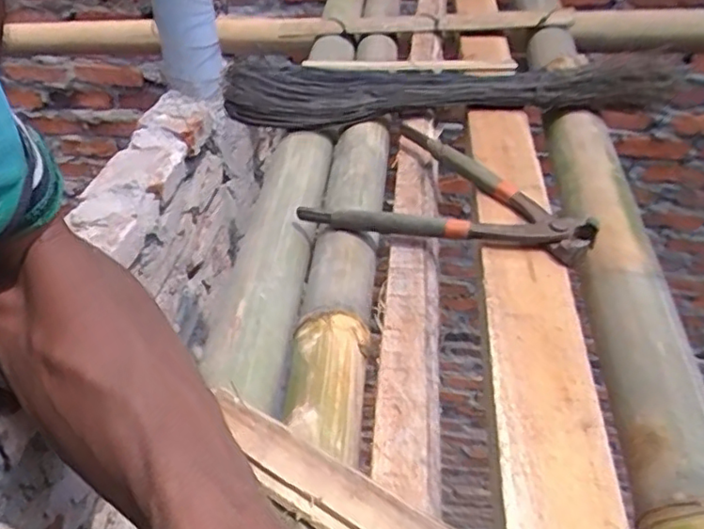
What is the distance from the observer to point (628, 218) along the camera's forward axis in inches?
19.30

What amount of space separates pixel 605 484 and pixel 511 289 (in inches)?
5.68

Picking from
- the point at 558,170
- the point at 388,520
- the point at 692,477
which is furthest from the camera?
the point at 558,170

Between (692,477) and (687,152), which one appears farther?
(687,152)

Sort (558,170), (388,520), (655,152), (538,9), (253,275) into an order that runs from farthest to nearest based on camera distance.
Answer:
(655,152), (538,9), (558,170), (253,275), (388,520)

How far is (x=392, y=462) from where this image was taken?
33.2 cm

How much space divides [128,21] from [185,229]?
69.5cm

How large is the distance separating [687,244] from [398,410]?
1.396 metres

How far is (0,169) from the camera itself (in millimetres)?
263

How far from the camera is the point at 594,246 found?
18.02 inches

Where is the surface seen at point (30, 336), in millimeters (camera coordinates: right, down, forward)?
(-149, 33, 280)

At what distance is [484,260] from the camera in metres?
0.453

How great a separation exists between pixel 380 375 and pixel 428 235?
131 millimetres

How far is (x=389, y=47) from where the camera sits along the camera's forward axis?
31.32 inches

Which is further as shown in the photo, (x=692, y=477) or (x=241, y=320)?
(x=241, y=320)

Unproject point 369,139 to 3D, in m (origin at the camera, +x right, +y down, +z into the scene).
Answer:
(0.017, -0.120, 0.595)

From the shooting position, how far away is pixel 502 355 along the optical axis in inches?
14.72

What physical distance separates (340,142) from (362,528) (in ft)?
1.284

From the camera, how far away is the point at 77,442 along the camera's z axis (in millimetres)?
259

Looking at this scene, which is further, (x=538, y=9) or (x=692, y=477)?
(x=538, y=9)

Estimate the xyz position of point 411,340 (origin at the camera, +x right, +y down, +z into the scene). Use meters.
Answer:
(0.038, 0.049, 0.398)

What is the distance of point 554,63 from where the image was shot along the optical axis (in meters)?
0.718

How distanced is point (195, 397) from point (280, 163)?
328 mm
